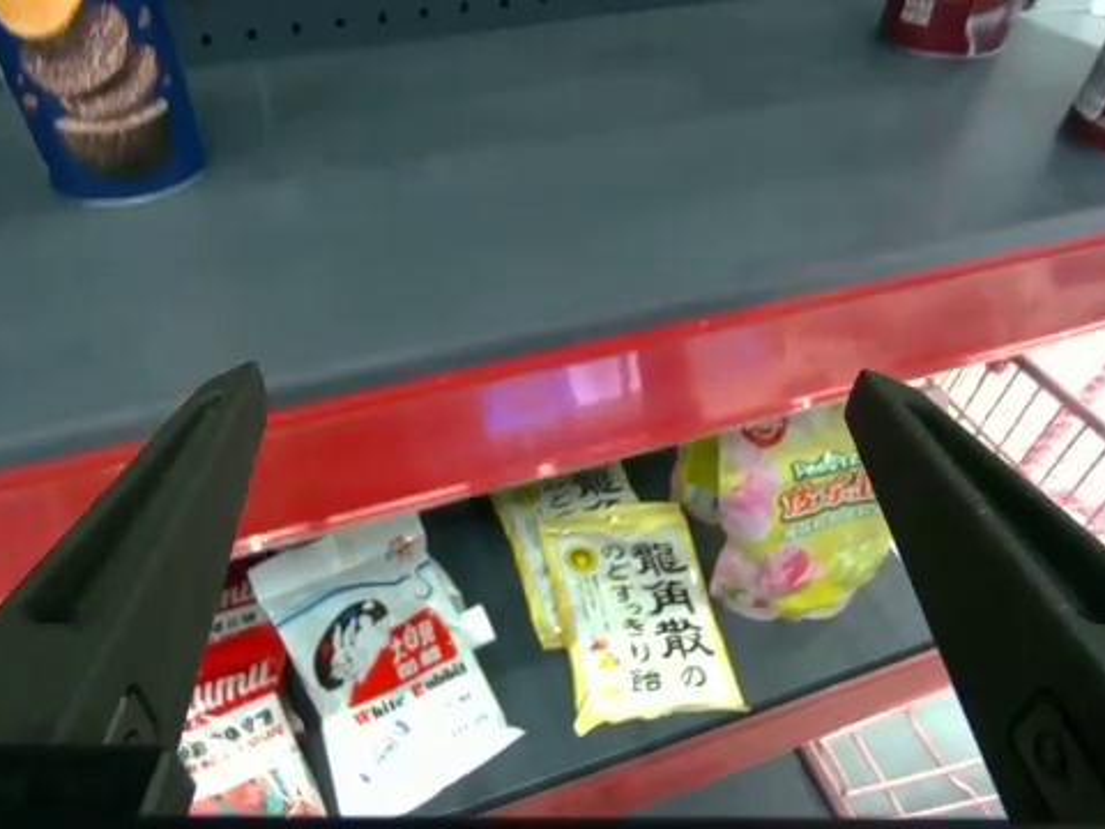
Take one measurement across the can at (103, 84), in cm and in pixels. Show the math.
True span ≈ 6.3 cm
Edge pixels: (21, 112), (178, 60)
Span in pixels = √((178 - 21)² + (112 - 60)²) = 165 px
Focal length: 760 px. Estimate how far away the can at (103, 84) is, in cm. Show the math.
Distance = focal length × true span / span in pixels = 760 × 6.3 / 165 = 29.0 cm
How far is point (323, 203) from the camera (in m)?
0.31
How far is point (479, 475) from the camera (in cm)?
24.1
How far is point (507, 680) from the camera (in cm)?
59.6
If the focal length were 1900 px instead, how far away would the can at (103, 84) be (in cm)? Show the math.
Distance = focal length × true span / span in pixels = 1900 × 6.3 / 165 = 72.5 cm
